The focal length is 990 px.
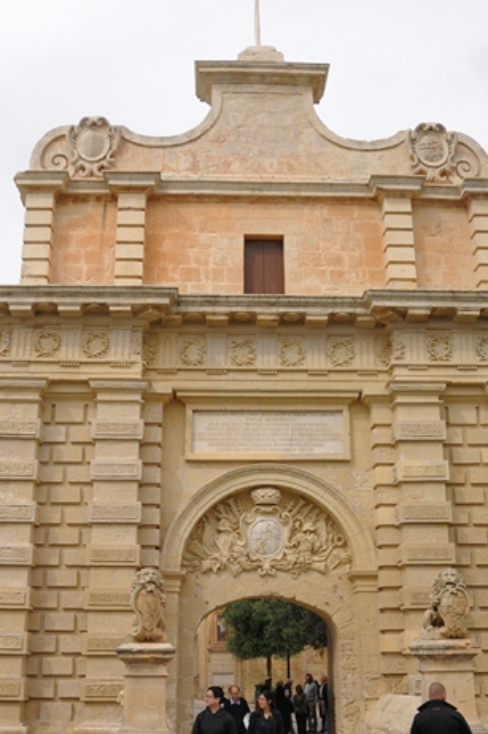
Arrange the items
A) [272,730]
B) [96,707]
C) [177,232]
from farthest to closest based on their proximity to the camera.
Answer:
1. [177,232]
2. [96,707]
3. [272,730]

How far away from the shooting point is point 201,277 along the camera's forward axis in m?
16.0

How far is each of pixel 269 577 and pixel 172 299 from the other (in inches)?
175

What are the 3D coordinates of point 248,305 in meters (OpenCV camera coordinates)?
(0.07, -0.94, 15.01)

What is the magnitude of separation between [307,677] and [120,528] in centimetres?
1366

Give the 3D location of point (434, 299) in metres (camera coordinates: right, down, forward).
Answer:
(2.90, -1.03, 14.99)

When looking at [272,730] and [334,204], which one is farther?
[334,204]

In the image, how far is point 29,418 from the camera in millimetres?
14673

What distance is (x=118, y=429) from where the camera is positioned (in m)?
14.6

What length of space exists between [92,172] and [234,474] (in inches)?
216

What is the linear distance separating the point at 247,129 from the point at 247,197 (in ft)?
4.43

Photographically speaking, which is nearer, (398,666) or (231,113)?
(398,666)

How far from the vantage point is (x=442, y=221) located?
16.5m

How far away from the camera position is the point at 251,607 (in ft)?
99.3

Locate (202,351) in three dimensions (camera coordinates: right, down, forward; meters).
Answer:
(-0.64, -0.24, 15.34)

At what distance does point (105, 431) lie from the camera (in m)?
14.6

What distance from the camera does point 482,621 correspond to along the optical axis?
14377mm

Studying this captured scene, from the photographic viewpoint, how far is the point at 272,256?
53.5 ft

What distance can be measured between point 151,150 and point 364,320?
4.65 m

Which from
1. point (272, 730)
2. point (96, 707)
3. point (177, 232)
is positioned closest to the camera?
point (272, 730)

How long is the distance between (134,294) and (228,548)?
408 cm

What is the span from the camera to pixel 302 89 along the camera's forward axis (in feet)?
55.6

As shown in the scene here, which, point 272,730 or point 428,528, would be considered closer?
point 272,730
